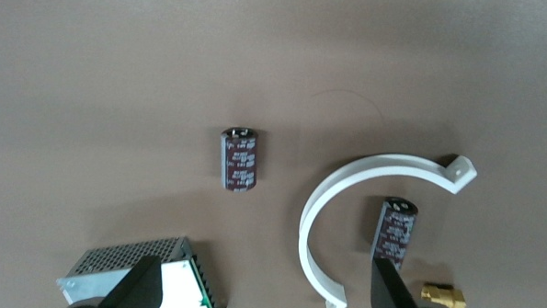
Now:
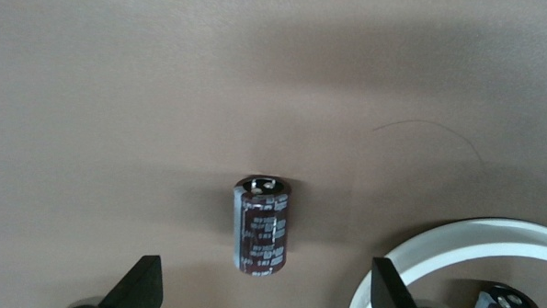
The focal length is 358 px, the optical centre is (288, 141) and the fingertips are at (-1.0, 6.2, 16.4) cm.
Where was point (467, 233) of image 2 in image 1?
[372, 163]
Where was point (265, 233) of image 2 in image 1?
[241, 163]
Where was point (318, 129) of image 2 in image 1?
[276, 95]
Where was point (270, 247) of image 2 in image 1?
[245, 172]
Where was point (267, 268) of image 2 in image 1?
[243, 186]
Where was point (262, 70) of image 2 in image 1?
[243, 46]
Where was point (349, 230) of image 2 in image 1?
[298, 162]
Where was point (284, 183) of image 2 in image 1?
[253, 132]
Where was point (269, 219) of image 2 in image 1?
[244, 153]
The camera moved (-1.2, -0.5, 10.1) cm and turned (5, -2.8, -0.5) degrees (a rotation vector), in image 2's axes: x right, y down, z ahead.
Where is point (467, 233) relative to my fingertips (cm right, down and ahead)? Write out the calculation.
Same point in image 1: (372, 163)
Lens distortion: small
With the camera's turn undone = (372, 163) rotated by (-5, 2.8, 0.5) degrees = (391, 196)
Disparity in x = 391 - 467 = -76 px
Pixels from centre = 391 - 288 = 103 px
Depth = (focal length * move right - pixels from centre * move ahead) / disparity = (358 * (-1.2) - 103 * 10.1) / (-76) = (-429.6 - 1040.3) / (-76) = -1469.9 / (-76) = 19.3 cm
Right of the camera = (x - centre x) * depth / focal length = (467 - 288) * 19.3 / 358 = 9.7 cm
Down from the camera = (y - centre y) * depth / focal length = (233 - 141) * 19.3 / 358 = 5.0 cm
Offset = (right, down, depth) - fingertips = (9.7, 5.0, 19.3) - (-1.0, 6.2, 16.4) = (10.7, -1.2, 2.9) cm
Between the fingers? no
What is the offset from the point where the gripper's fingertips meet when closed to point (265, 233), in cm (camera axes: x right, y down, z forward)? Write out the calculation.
Same point in image 1: (241, 163)
Lens distortion: small
With the camera's turn undone = (241, 163) rotated by (-5, 2.8, 0.5) degrees = (258, 194)
Disparity in y = 194 - 233 = -39 px
Pixels from centre = 194 - 141 = 53 px
Depth = (focal length * move down - pixels from centre * move ahead) / disparity = (358 * (-0.5) - 53 * 10.1) / (-39) = (-179 - 535.3) / (-39) = -714.3 / (-39) = 18.3 cm
Right of the camera = (x - centre x) * depth / focal length = (265 - 288) * 18.3 / 358 = -1.2 cm
Down from the camera = (y - centre y) * depth / focal length = (233 - 141) * 18.3 / 358 = 4.7 cm
Offset = (right, down, depth) - fingertips = (-1.2, 4.7, 18.3) - (-1.0, 6.2, 16.4) = (-0.2, -1.5, 1.9) cm
Between the fingers? no
